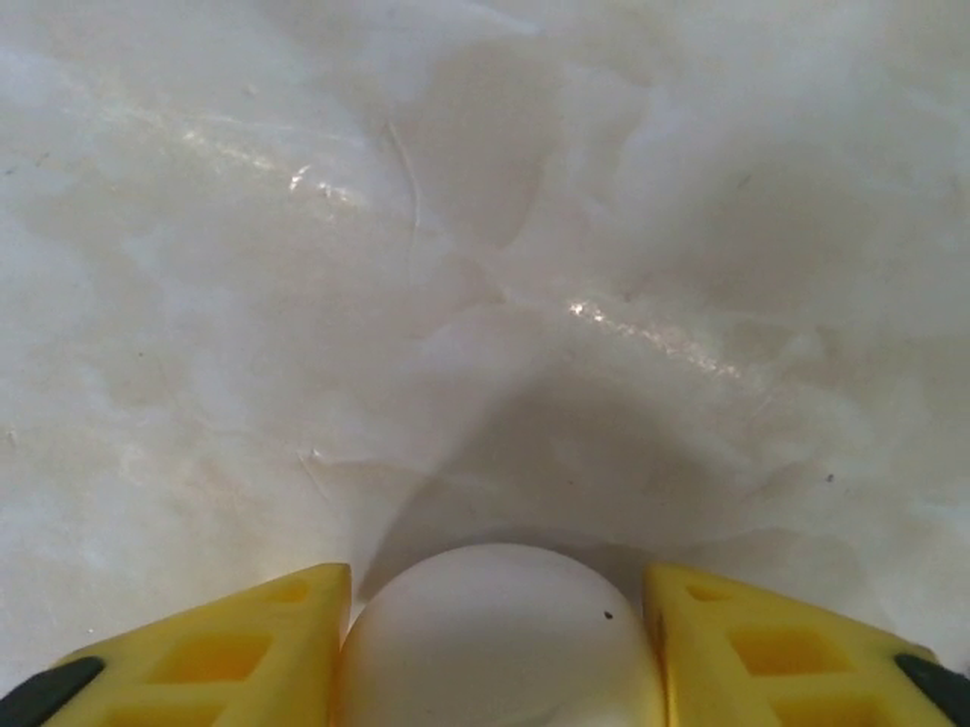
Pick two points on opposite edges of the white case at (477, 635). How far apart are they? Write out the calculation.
True size ≈ 4.1 cm
Edge pixels: (349, 635), (644, 635)
Size in the image = 644 − 349 = 295 px
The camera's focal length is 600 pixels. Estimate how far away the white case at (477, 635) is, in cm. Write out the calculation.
Depth = focal length × true size ÷ size in the image = 600 × 4.1 ÷ 295 = 8.3 cm
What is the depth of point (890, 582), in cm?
9.9
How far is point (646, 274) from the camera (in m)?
0.085
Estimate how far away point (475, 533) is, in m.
0.094
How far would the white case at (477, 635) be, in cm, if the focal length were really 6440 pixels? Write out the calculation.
Depth = focal length × true size ÷ size in the image = 6440 × 4.1 ÷ 295 = 89.5 cm
